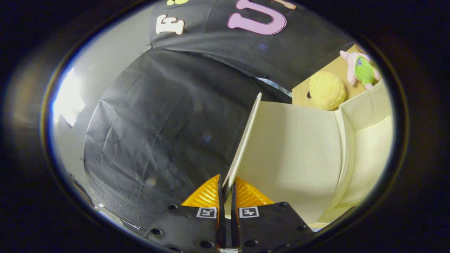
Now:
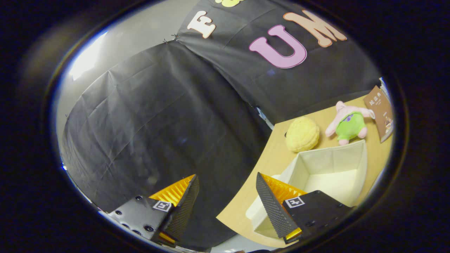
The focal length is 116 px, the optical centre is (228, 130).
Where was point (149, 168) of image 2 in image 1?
[180, 178]
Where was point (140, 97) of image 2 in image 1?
[142, 110]
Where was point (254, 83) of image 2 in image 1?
[251, 57]
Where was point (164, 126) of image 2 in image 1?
[179, 128]
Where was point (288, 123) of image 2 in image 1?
[306, 83]
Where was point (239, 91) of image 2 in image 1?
[241, 70]
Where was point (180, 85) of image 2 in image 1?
[177, 84]
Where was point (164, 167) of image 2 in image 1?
[194, 171]
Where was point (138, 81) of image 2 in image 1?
[134, 96]
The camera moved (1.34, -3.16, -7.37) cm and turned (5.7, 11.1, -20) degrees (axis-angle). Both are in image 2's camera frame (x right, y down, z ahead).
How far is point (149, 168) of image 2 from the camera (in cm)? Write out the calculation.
Same point in image 1: (180, 178)
Lens distortion: too large to triangulate
Estimated depth ~ 44.7 cm
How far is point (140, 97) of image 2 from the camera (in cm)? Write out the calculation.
Same point in image 1: (142, 110)
Lens distortion: too large to triangulate
Estimated depth ~ 48.9 cm
